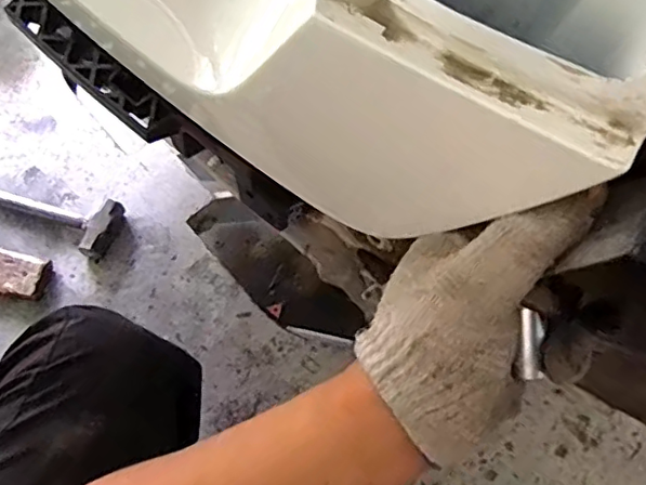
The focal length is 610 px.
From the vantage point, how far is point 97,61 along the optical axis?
43.1 centimetres

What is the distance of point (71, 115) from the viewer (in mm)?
1169

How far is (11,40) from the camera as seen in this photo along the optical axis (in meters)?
1.248

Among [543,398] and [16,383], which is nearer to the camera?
[16,383]

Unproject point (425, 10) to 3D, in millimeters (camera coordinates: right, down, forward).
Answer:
(37, -86, 235)

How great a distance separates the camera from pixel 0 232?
1050 mm

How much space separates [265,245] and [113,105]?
3.914ft

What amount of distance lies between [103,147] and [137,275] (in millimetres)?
289

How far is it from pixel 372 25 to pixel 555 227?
0.351ft

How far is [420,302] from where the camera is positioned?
27.2cm

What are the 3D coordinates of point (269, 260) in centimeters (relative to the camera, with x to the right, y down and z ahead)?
(-14.4, 4.7, 160.6)

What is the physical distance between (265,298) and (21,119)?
737 mm

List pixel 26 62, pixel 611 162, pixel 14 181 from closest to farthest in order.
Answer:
pixel 611 162
pixel 14 181
pixel 26 62

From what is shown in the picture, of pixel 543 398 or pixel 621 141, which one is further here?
pixel 543 398

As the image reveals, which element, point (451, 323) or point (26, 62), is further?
point (26, 62)

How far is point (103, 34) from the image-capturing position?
44.4 centimetres

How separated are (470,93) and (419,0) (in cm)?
4.1

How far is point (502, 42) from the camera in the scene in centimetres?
22.9

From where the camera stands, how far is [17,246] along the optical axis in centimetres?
103.1

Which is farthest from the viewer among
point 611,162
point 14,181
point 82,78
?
point 14,181

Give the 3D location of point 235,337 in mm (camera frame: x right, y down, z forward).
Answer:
(-148, 157, 1002)

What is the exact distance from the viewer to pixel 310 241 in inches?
27.87

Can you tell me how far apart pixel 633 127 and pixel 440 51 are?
0.069 meters
